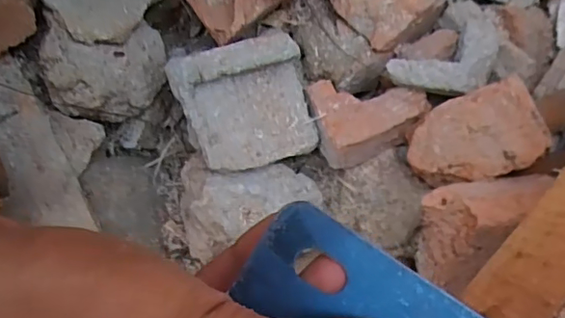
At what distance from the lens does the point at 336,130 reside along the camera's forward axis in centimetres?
37.5

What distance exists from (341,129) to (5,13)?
231 mm

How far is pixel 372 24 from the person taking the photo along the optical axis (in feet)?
1.25

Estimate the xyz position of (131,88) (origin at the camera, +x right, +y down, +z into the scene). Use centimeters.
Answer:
(-10.7, -5.0, 39.3)

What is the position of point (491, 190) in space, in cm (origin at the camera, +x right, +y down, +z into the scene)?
(12.7, 1.9, 33.6)

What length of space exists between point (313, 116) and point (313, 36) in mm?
57

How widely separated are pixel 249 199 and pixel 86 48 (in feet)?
0.49

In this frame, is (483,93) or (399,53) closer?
(483,93)

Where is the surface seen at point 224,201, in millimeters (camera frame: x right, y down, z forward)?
(-41, 30, 390)

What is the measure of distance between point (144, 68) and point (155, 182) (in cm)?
9.2

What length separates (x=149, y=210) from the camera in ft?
1.40

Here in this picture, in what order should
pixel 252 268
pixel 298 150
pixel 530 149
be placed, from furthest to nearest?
pixel 298 150 > pixel 530 149 > pixel 252 268

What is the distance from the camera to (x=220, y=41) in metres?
0.37

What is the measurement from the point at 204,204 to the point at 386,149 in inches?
5.45

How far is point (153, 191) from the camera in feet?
1.41

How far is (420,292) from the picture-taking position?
0.493 ft

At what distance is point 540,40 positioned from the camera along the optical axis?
40.4cm

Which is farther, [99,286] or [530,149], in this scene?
[530,149]

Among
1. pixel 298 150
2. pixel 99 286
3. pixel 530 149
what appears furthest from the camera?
pixel 298 150

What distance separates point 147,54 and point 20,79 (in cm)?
9.0

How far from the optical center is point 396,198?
405 millimetres

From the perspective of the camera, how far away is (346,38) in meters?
0.39

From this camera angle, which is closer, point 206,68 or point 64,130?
point 206,68
